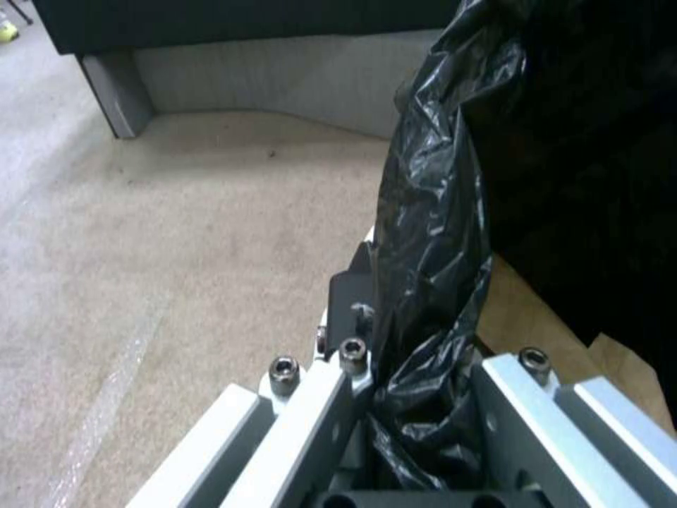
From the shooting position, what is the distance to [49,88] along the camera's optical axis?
1.164m

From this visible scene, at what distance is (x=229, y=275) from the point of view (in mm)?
577

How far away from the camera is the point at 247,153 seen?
79.2 centimetres

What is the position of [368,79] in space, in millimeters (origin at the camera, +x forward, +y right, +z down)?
(691, 71, -276)

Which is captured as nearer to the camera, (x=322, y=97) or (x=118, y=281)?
(x=118, y=281)

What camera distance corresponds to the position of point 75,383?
1.599 feet

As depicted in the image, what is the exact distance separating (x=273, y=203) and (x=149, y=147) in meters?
0.409

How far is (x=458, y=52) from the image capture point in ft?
0.400

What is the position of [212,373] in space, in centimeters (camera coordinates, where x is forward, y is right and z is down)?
(47.1, -16.5, 11.5)

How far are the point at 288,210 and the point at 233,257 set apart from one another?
0.125 m

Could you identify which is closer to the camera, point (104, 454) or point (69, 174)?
point (104, 454)

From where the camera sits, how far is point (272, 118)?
2.850 ft

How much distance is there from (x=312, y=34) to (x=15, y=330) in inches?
24.92

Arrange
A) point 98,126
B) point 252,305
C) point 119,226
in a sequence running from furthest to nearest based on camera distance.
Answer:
point 98,126 → point 119,226 → point 252,305

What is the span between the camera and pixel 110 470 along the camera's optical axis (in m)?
0.410

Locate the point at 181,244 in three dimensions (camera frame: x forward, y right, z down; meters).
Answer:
(0.635, -0.280, -0.024)

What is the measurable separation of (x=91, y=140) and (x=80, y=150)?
42 millimetres

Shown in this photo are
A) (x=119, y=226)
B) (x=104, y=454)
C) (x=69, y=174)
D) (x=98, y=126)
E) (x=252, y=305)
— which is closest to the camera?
(x=104, y=454)

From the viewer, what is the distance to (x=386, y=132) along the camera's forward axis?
73.9 cm

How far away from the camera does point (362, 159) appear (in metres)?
0.727

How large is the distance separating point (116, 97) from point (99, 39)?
0.119 m

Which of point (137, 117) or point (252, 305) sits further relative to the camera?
point (137, 117)

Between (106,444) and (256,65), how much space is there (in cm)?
65.6
